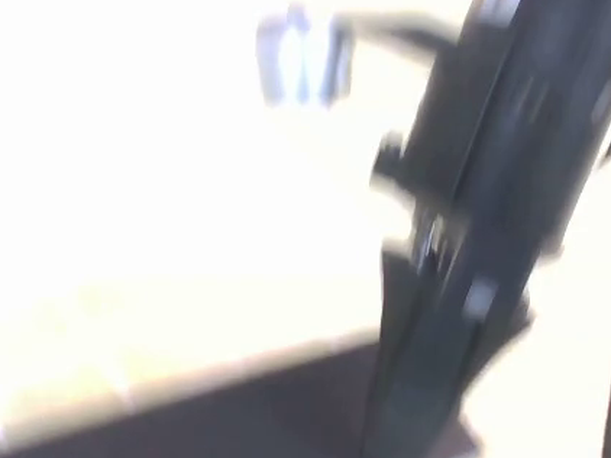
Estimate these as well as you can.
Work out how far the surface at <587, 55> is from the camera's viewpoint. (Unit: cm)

24.6 cm

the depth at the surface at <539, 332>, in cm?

43.7 cm

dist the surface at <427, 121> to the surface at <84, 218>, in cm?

22.9 cm

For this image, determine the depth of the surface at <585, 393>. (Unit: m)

0.412 m

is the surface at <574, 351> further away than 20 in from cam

nope

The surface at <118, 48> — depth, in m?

0.556 m

